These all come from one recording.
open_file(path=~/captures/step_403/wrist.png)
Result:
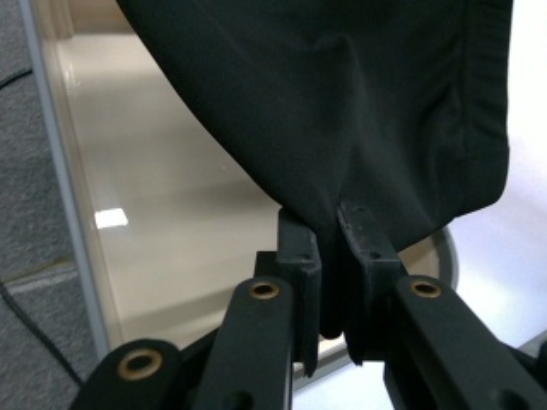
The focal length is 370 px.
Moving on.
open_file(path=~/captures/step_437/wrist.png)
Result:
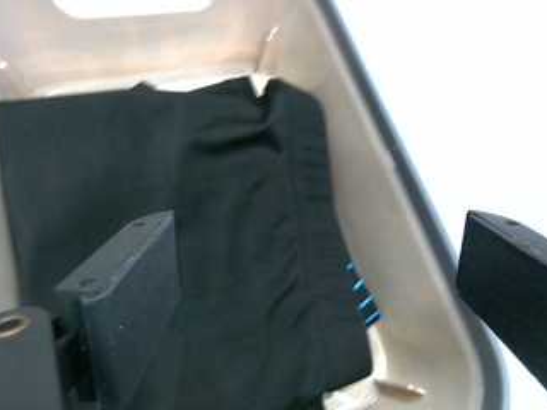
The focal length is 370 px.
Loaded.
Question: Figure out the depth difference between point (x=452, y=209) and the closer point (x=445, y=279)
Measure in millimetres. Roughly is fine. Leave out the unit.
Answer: 113

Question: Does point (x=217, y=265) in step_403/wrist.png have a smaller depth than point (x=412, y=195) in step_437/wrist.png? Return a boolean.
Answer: false

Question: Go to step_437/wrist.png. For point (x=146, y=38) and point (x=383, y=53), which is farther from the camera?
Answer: point (x=383, y=53)

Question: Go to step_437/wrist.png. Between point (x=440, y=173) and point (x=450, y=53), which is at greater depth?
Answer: point (x=450, y=53)

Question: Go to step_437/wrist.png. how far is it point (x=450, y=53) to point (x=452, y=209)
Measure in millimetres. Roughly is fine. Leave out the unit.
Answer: 161

